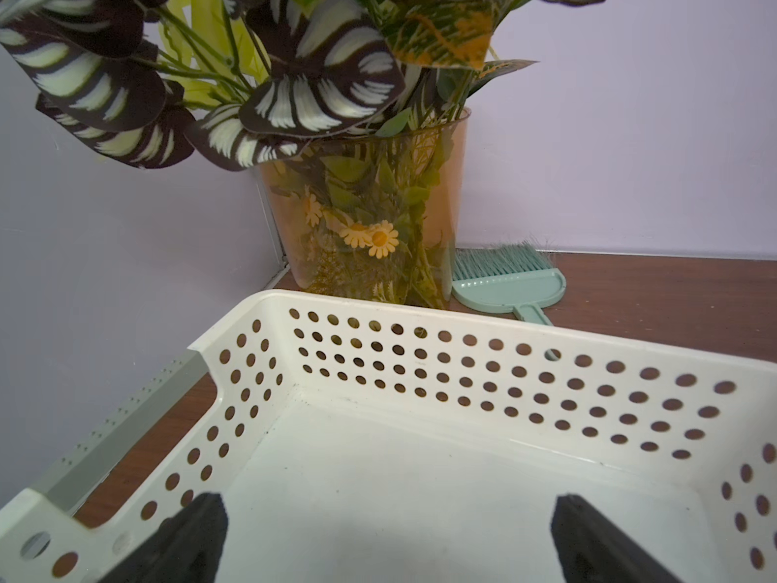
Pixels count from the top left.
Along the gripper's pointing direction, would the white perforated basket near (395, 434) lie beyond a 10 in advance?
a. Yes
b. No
b.
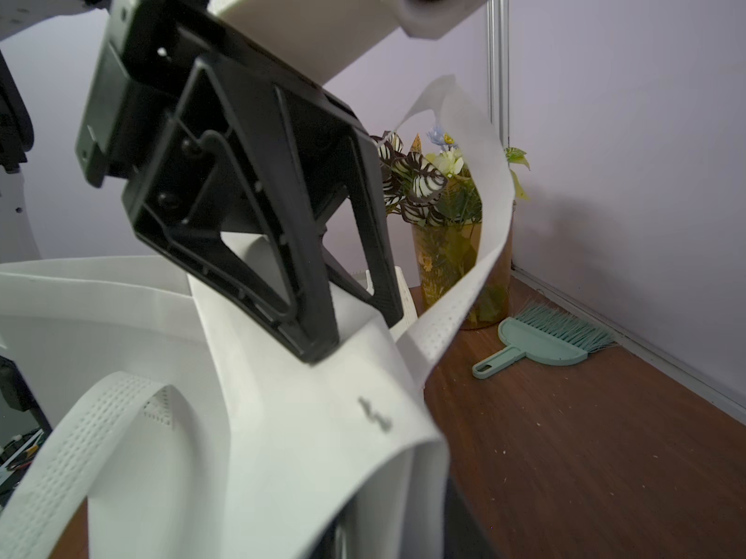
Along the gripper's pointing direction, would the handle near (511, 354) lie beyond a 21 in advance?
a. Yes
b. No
b.
